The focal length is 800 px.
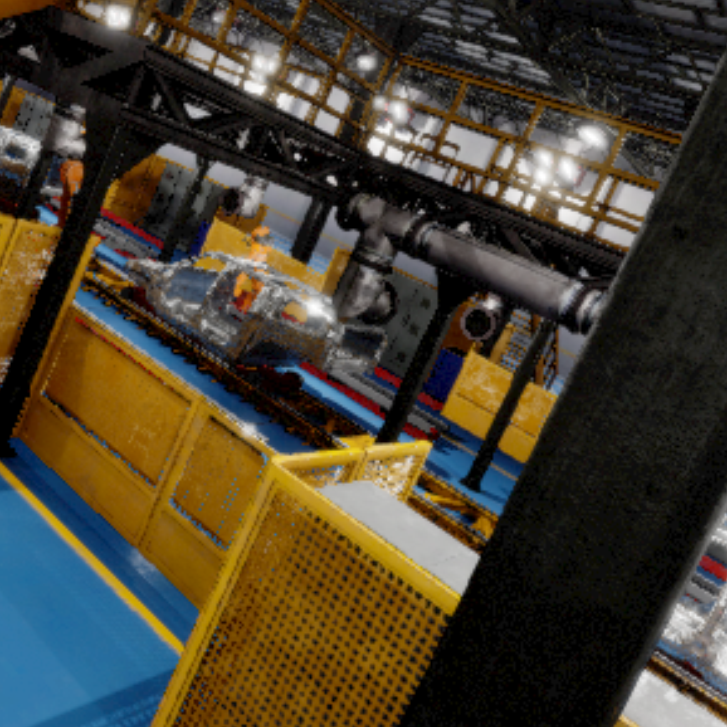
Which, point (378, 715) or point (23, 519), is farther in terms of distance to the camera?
point (23, 519)

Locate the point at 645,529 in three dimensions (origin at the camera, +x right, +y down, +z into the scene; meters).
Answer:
(0.67, 0.39, 2.15)

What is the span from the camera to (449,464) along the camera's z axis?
1450cm

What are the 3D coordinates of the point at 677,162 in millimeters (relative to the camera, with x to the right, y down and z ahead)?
(797, -532, 2128)

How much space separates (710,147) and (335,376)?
13680 millimetres

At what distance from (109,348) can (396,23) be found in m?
15.1

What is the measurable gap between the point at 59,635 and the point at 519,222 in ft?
20.9

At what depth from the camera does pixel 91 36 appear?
7.12 m

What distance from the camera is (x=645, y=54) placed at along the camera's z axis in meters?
18.8

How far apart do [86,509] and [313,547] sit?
4.13 metres

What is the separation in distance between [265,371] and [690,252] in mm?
11121

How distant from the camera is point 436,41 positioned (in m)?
25.5

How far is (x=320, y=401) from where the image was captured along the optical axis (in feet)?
44.5

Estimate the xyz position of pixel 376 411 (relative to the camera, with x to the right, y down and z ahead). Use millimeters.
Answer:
(148, 782, 15304)

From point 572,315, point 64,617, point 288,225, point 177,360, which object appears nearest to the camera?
point 64,617

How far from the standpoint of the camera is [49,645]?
5.66 m

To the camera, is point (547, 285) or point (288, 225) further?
point (288, 225)

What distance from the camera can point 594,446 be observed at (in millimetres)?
2207

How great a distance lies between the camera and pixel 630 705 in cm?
369

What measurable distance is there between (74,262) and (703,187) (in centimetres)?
632

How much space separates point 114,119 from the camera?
692 centimetres

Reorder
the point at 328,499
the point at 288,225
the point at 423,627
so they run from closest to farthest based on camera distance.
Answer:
the point at 423,627, the point at 328,499, the point at 288,225

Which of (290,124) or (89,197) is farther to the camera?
(290,124)
